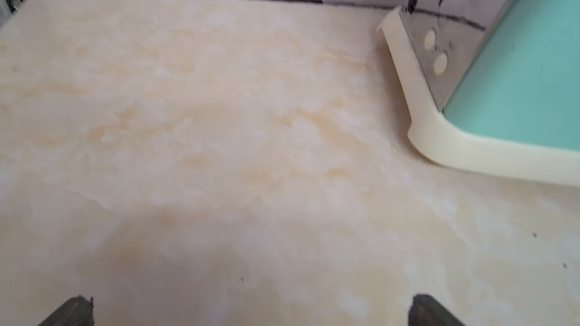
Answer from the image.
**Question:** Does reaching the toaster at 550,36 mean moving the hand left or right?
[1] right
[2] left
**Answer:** 1

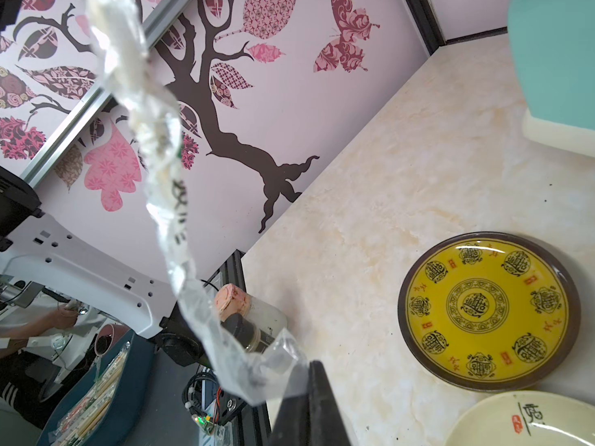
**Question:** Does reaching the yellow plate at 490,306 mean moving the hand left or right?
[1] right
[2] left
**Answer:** 1

